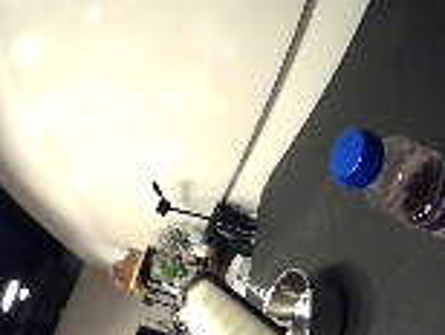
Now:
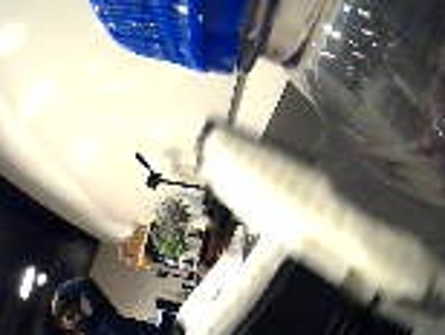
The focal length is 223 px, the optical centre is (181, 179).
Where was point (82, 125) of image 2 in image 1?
[102, 149]
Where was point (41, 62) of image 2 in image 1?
[78, 86]
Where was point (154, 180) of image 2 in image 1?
[164, 207]
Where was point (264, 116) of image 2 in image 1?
[271, 163]
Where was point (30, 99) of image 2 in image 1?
[55, 117]
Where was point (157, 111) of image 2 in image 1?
[179, 146]
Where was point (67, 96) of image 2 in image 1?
[96, 121]
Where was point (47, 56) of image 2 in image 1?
[86, 82]
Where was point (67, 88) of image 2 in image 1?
[98, 113]
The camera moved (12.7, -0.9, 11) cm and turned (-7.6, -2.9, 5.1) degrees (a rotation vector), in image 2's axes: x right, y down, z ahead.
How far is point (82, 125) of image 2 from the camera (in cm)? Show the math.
Match in image 1: (102, 149)
Lens distortion: too large to triangulate
Depth ≈ 117.5 cm
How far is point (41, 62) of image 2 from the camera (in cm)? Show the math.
Match in image 1: (78, 86)
Lens distortion: too large to triangulate
Depth ≈ 79.5 cm
